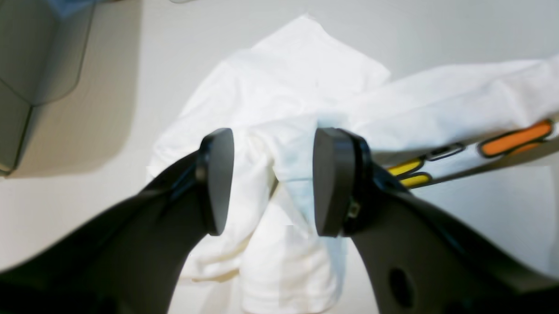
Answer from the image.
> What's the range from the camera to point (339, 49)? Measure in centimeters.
35.8
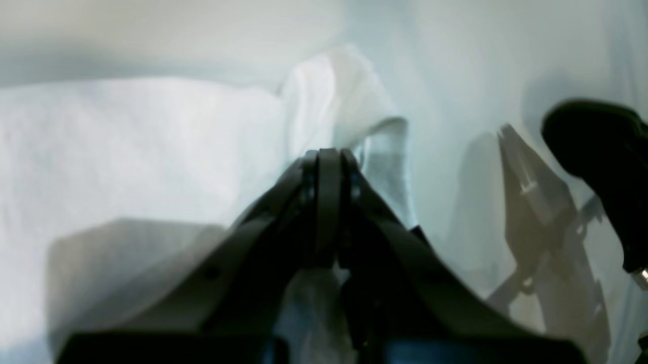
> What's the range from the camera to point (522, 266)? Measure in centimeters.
18.0
